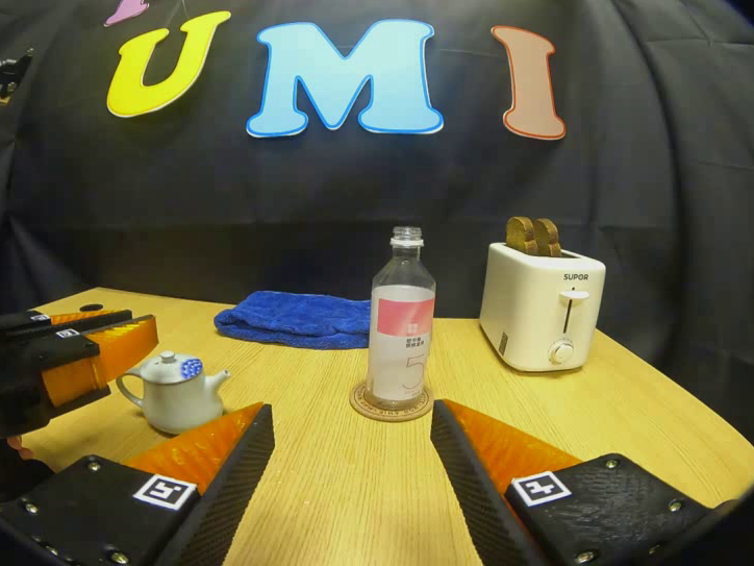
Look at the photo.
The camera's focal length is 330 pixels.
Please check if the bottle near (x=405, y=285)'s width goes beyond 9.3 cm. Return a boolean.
false
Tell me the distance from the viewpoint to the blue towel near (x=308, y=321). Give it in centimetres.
46.4 cm
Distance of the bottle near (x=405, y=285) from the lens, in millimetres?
267 mm
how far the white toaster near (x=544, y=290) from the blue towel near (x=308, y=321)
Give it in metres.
0.314 m
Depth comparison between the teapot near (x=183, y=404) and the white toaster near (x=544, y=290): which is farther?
the white toaster
